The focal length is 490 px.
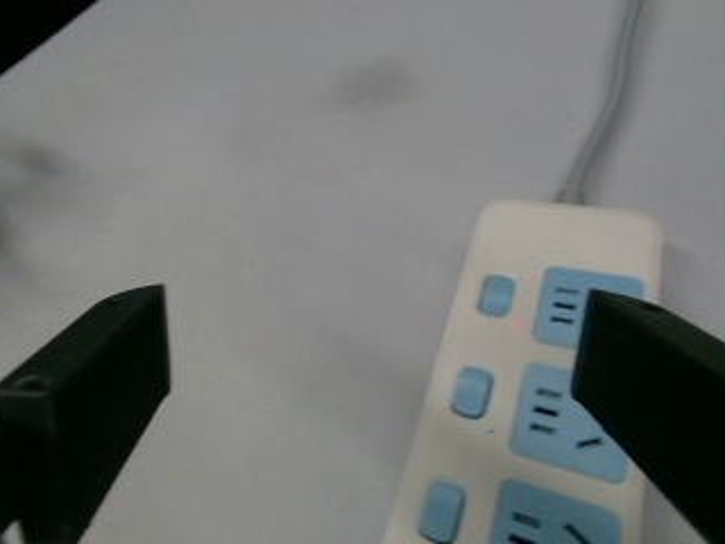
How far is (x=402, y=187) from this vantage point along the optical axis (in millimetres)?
278

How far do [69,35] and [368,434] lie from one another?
54.7 cm

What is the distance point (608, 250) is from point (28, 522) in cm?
20.0

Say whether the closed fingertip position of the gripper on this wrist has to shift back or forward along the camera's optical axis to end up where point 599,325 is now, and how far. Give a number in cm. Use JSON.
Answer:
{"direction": "back", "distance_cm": 1.8}

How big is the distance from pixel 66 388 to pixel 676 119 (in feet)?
0.972

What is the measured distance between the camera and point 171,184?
32.8 cm

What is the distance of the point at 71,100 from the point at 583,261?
44.5 cm

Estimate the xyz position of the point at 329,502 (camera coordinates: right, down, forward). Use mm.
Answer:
(-14, 93, 198)

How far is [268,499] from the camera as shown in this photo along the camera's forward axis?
203 millimetres

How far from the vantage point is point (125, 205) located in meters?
0.328

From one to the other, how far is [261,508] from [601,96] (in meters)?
0.273

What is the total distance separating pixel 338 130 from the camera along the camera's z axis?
317 mm

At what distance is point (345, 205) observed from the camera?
28.1 cm

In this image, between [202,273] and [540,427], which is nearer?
[540,427]

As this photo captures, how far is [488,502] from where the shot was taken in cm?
16.0

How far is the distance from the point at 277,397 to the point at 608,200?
0.183m

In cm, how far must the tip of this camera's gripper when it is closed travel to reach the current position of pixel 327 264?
15.1

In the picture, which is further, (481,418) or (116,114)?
(116,114)

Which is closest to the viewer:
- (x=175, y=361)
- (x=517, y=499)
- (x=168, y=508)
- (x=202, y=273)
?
(x=517, y=499)

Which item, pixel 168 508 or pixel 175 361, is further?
pixel 175 361

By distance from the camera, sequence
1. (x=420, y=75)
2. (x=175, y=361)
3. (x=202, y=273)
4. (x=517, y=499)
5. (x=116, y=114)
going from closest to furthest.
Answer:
1. (x=517, y=499)
2. (x=175, y=361)
3. (x=202, y=273)
4. (x=420, y=75)
5. (x=116, y=114)

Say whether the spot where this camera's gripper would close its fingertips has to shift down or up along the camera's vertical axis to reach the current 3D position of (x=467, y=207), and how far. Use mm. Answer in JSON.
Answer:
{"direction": "up", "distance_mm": 40}

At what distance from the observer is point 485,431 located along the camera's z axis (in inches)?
6.77

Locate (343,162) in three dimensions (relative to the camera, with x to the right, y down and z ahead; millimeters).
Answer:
(-12, -67, 301)

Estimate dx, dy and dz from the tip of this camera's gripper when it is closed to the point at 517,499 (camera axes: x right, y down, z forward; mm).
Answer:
(49, 65, 46)

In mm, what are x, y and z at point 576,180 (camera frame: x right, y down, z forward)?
(106, -46, 255)

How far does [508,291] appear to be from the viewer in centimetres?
19.9
